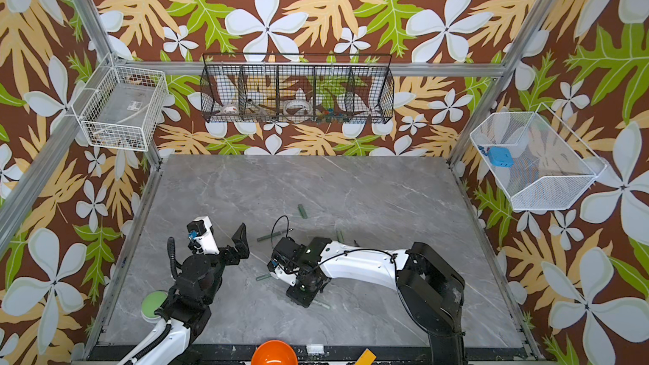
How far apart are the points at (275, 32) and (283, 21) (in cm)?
4.0
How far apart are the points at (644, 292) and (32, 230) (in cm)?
120.8
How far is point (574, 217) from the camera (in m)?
0.724
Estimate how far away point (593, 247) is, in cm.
67.8
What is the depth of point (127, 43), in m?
0.908
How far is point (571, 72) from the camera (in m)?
0.741
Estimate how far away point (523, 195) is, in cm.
70.6
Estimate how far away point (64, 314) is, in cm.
75.6
